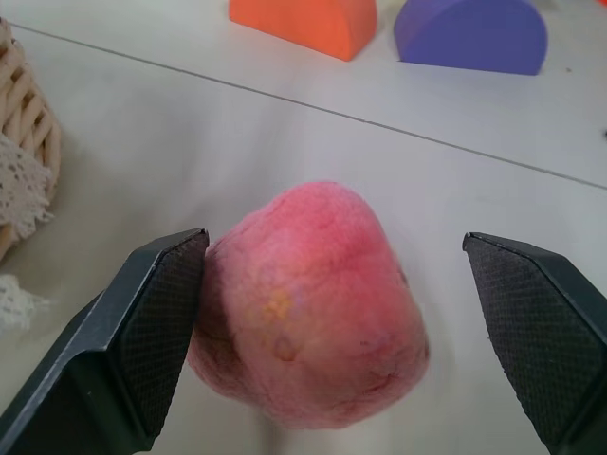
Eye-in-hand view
the point at (x=334, y=29) observed depth (millimetres):
249
nearer of the point at (x=515, y=167) and the round pink peach at (x=309, y=303):
round pink peach at (x=309, y=303)
nearest pick (the point at (x=542, y=29), the point at (x=504, y=314)):
point at (x=504, y=314)
straight-line distance the point at (x=334, y=29) to the round pink peach at (x=309, y=303) (millimetres):
230
